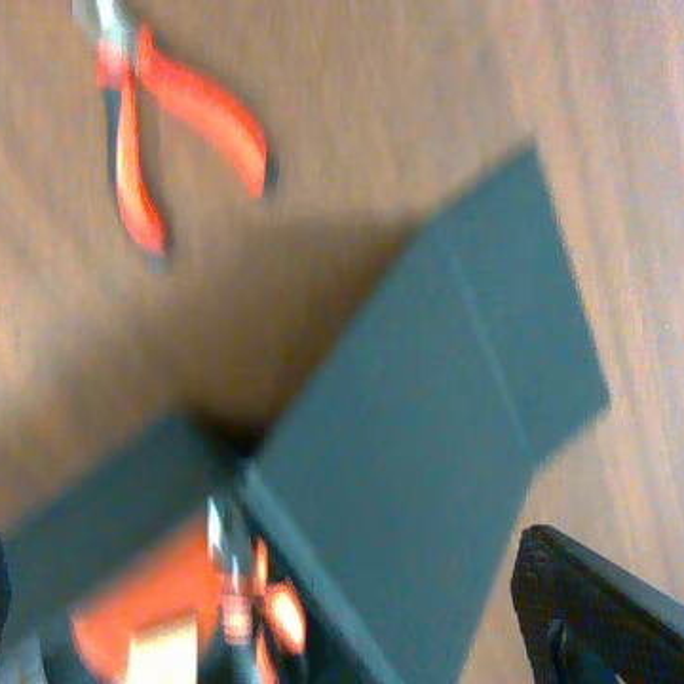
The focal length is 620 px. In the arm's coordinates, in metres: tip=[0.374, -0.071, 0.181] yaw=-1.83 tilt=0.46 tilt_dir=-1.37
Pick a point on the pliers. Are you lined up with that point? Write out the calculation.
Pliers: at (132, 63)
Where the gripper would land: (79, 314)
Offset right in the image ≈ 0.024 m
Offset up in the image ≈ 0.103 m
Image right, in the arm's axes = (cos(yaw), sin(yaw)) = (cos(-1.83), sin(-1.83)) = (-0.256, -0.967)
Image up, in the arm's axes = (-sin(yaw), cos(yaw)) = (0.967, -0.256)
Move = offset right * image right + offset up * image up = 0.024 * (-0.256, -0.967) + 0.103 * (0.967, -0.256) = (0.093, -0.050) m
Target = tip + move = (0.374, -0.071) + (0.093, -0.050) = (0.467, -0.121) m
Distance to move = sqrt(0.093^2 + (-0.050)^2) = 0.106 m
Lined up (within 0.02 m)? 0.106 >= 0.02, so no
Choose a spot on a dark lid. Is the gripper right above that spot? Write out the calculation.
Dark lid: at (456, 386)
Where the gripper would land: (79, 314)
Offset right in the image ≈ 0.196 m
Offset up in the image ≈ -0.052 m
Image right, in the arm's axes = (cos(yaw), sin(yaw)) = (cos(-1.83), sin(-1.83)) = (-0.256, -0.967)
Image up, in the arm's axes = (-sin(yaw), cos(yaw)) = (0.967, -0.256)
Move = offset right * image right + offset up * image up = 0.196 * (-0.256, -0.967) + (-0.052) * (0.967, -0.256) = (-0.100, -0.176) m
Target = tip + move = (0.374, -0.071) + (-0.100, -0.176) = (0.274, -0.247) m
Distance to move = sqrt((-0.100)^2 + (-0.176)^2) = 0.202 m
Lined up (within 0.02 m)? 0.202 >= 0.02, so no
